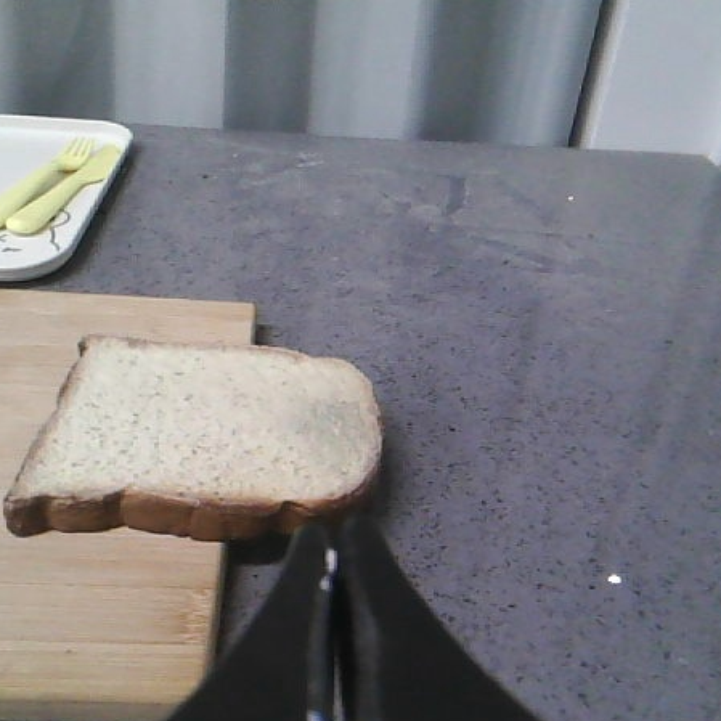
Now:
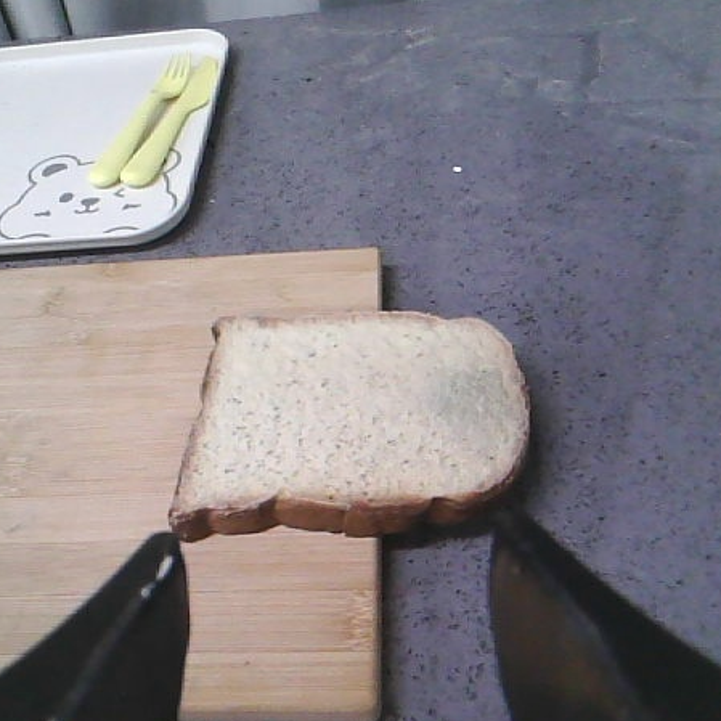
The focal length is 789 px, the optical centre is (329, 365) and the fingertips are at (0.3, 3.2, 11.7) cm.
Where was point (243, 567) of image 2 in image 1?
[78, 562]
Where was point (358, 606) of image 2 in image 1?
[196, 603]
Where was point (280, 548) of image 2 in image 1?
[120, 547]
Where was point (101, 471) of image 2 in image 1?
out of view
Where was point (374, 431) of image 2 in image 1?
[232, 441]
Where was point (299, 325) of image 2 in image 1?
[169, 348]
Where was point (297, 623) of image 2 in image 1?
[130, 617]
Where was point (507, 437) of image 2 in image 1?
[360, 456]
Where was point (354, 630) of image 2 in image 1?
[189, 625]
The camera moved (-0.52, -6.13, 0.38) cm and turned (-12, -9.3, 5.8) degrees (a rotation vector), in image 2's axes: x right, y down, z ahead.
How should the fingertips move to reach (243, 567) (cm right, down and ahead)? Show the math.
Same point in image 1: (78, 562)
Lens distortion: small
With the camera's turn undone = (78, 562) rotated by (12, 9.3, -5.8) degrees = (230, 405)
Parallax in y = 405 - 567 = -162 px
Pixels from centre = 405 - 365 = 40 px
Depth = (focal length * move down - pixels from centre * move ahead) / parallax = (789 * (-6.13) - 40 * 0.38) / (-162) = (-4836.57 - 15.2) / (-162) = -4851.77 / (-162) = 29.9 cm
Right of the camera = (x - centre x) * depth / focal length = (243 - 329) * 29.9 / 789 = -3.3 cm
Down from the camera = (y - centre y) * depth / focal length = (567 - 365) * 29.9 / 789 = 7.7 cm
Offset = (right, down, depth) - fingertips = (-3.3, 7.7, 29.9) - (0.3, 3.2, 11.7) = (-3.6, 4.5, 18.2) cm
Between the fingers? no
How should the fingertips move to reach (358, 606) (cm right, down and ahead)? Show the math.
Same point in image 1: (196, 603)
Lens distortion: small
With the camera's turn undone = (196, 603) rotated by (12, 9.3, -5.8) degrees = (343, 434)
Parallax in y = 434 - 606 = -172 px
Pixels from centre = 434 - 365 = 69 px
Depth = (focal length * move down - pixels from centre * move ahead) / parallax = (789 * (-6.13) - 69 * 0.38) / (-172) = (-4836.57 - 26.22) / (-172) = -4862.79 / (-172) = 28.3 cm
Right of the camera = (x - centre x) * depth / focal length = (358 - 329) * 28.3 / 789 = 1.0 cm
Down from the camera = (y - centre y) * depth / focal length = (606 - 365) * 28.3 / 789 = 8.6 cm
Offset = (right, down, depth) - fingertips = (1.0, 8.6, 28.3) - (0.3, 3.2, 11.7) = (0.7, 5.4, 16.6) cm
Between the fingers? no
